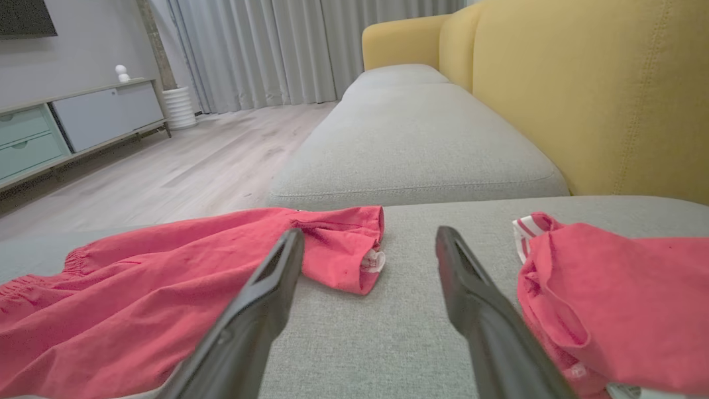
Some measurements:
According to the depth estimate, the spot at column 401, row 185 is 22.3 inches from the camera.
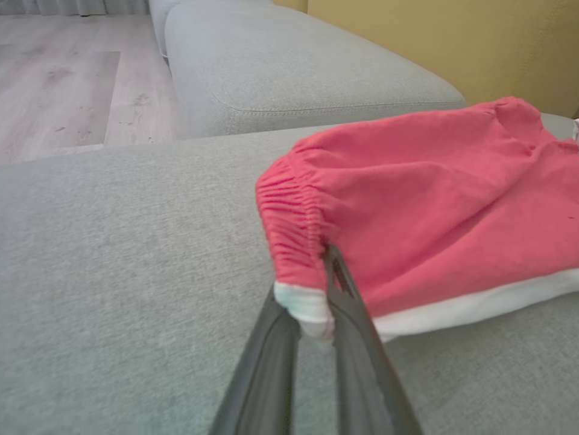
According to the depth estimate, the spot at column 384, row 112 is 21.4 inches from the camera.
